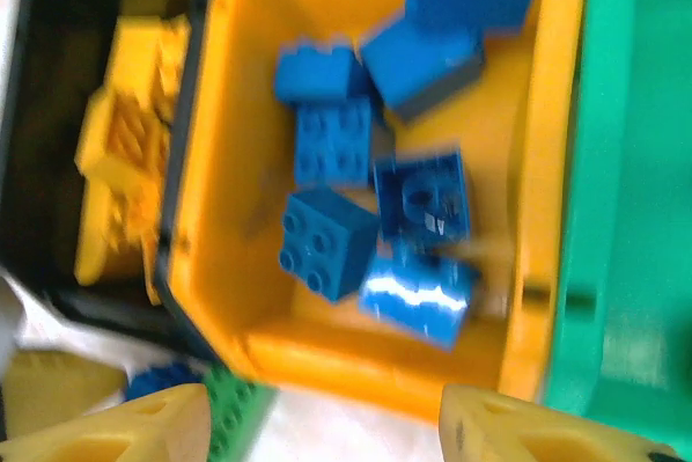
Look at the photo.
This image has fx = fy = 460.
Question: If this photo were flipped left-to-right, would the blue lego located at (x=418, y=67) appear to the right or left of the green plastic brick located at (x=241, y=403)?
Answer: left

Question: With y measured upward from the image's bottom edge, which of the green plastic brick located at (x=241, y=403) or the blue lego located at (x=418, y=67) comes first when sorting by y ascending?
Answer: the green plastic brick

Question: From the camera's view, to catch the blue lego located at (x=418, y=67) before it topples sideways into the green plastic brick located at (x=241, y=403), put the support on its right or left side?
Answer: left

